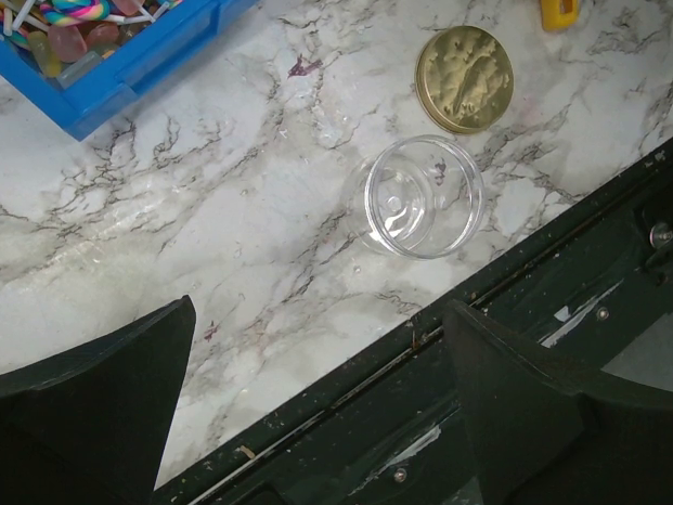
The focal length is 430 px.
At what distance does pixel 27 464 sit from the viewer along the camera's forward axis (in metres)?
0.069

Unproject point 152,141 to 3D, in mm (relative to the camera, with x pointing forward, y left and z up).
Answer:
(286, 124, 75)

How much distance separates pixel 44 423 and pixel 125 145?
24.9 centimetres

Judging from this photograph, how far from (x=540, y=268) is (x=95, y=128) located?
0.363 meters

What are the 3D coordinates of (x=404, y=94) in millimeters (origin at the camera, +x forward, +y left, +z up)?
(336, -54, 125)

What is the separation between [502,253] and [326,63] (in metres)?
0.213

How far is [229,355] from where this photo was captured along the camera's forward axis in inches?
12.05

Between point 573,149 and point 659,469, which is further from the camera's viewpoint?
point 573,149

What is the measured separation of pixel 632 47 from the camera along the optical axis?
1.305 ft

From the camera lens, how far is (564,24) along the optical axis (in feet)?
1.181

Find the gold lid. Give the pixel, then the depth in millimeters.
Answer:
(464, 64), 337 millimeters

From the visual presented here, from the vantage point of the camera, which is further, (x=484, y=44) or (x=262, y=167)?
(x=484, y=44)

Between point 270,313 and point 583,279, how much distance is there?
0.292 m

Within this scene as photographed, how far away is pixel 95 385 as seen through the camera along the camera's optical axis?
88 mm

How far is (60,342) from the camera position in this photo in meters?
0.275

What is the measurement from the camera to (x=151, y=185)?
28.7 centimetres

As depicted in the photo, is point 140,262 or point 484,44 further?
point 484,44

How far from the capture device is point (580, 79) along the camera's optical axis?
38.3cm

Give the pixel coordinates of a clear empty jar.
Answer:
(415, 197)
